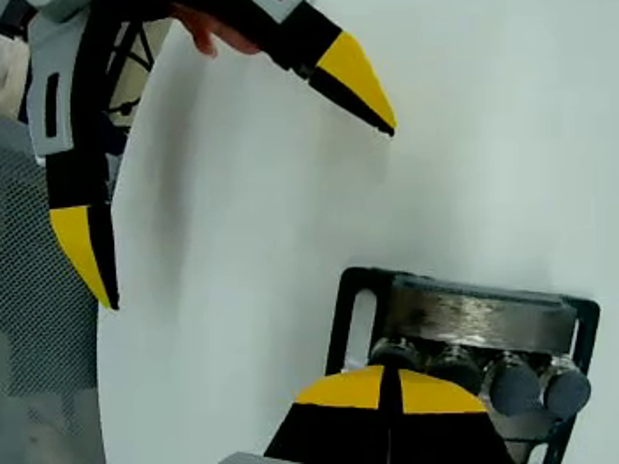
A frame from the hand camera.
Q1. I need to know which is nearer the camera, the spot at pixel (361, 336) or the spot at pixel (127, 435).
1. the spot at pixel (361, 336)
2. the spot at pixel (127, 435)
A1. 1. the spot at pixel (361, 336)

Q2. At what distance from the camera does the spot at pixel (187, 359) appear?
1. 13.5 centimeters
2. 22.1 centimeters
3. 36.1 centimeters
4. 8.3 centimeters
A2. 2. 22.1 centimeters

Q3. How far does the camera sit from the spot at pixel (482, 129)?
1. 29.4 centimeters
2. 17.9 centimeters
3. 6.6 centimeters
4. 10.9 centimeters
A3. 2. 17.9 centimeters

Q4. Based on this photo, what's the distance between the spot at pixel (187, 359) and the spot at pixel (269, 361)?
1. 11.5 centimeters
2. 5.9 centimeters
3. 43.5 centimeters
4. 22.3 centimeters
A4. 2. 5.9 centimeters

